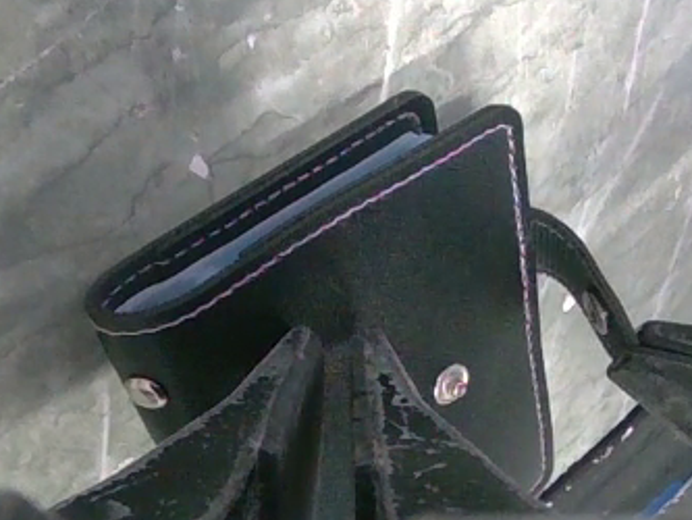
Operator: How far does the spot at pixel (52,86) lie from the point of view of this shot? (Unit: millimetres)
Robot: about 120 millimetres
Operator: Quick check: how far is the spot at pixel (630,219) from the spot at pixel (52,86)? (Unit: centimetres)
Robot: about 16.2 centimetres
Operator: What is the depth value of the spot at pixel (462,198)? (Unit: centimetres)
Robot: about 16.0 centimetres
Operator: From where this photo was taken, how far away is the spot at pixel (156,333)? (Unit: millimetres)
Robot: about 132 millimetres
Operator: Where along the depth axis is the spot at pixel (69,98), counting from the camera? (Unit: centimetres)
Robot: about 12.3 centimetres
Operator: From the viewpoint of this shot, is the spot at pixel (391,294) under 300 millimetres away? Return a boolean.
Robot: true
